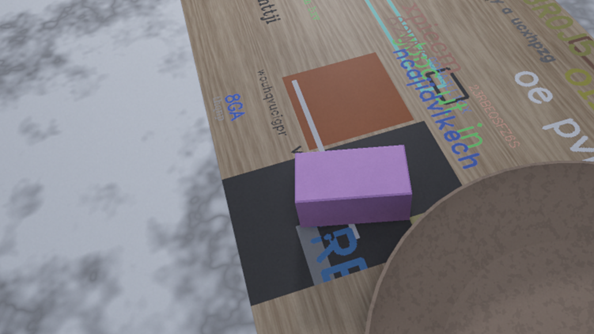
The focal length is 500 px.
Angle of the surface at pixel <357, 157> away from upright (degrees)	90
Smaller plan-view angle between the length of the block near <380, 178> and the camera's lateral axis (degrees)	0
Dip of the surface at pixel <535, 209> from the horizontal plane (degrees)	33
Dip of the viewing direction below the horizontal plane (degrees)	52
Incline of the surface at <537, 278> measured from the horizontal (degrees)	0
